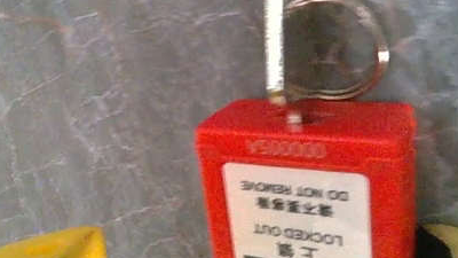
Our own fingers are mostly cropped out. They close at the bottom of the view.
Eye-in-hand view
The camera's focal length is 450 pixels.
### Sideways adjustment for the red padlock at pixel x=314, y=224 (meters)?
Right: 0.01 m.

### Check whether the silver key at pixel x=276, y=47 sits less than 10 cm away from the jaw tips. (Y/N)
Y.

